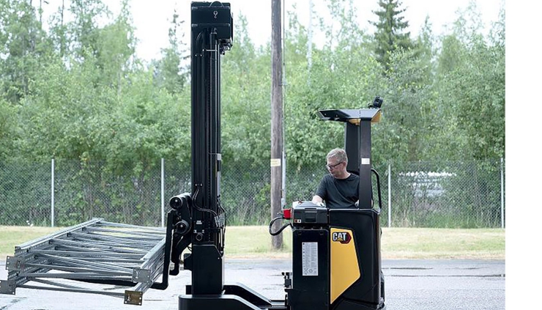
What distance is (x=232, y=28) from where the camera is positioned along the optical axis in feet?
28.5

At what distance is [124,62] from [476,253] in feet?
54.8

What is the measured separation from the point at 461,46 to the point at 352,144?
67.3ft

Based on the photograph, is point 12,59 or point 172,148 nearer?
point 172,148

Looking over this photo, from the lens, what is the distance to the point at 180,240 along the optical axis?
27.6ft

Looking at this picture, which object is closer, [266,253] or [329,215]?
[329,215]

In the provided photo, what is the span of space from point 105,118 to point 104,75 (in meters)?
3.92

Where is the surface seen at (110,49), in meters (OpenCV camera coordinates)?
(-6.03, -3.96, 31.25)

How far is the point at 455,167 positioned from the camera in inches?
899

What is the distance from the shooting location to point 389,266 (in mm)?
16419

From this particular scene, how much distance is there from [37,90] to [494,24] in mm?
14690

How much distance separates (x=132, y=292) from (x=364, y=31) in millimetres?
27358

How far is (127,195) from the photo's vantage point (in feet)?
74.8

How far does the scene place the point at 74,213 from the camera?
22740 millimetres

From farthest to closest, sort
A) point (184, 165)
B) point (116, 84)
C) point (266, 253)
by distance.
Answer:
point (116, 84) → point (184, 165) → point (266, 253)

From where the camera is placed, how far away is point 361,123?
329 inches

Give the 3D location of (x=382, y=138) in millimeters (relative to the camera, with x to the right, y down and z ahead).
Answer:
(3203, -483, 24156)

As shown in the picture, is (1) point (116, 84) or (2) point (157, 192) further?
(1) point (116, 84)

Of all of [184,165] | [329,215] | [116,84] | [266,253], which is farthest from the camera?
[116,84]

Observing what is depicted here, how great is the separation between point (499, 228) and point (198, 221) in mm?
16196

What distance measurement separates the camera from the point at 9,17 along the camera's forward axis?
101 ft

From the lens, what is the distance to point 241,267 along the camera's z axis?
15751 millimetres

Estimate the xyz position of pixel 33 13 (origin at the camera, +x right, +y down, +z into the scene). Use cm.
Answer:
(-906, -539, 3167)
